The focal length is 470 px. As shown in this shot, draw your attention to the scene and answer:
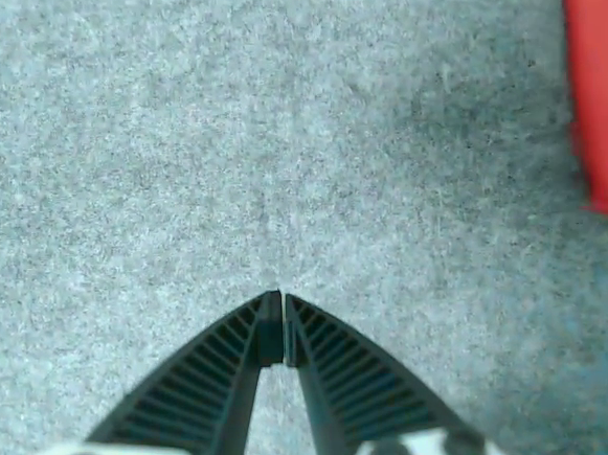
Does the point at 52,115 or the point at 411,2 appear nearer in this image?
the point at 411,2

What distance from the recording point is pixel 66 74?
0.256 m

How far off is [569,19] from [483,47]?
3.9cm

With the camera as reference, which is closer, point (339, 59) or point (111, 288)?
point (339, 59)

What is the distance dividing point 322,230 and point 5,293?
0.186 metres

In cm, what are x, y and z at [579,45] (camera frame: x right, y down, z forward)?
(12.5, -8.3, 21.3)

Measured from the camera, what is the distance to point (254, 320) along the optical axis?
0.118 metres

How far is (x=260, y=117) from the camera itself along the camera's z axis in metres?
0.243

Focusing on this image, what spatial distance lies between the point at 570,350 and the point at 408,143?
128 millimetres

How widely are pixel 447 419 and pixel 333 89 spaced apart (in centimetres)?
18.6

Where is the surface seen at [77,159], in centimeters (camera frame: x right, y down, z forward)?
(-12.3, -3.7, 25.9)

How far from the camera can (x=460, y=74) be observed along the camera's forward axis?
0.227 metres

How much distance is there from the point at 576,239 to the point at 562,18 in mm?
104

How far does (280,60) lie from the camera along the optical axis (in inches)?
9.40

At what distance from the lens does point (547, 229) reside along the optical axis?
227mm

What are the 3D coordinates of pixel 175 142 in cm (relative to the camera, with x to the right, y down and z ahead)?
(-6.8, -4.5, 25.0)

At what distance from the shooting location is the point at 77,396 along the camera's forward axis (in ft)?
0.888

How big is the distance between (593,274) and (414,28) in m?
0.146

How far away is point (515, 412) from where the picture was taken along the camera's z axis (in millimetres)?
235

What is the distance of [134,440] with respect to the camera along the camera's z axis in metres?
0.080
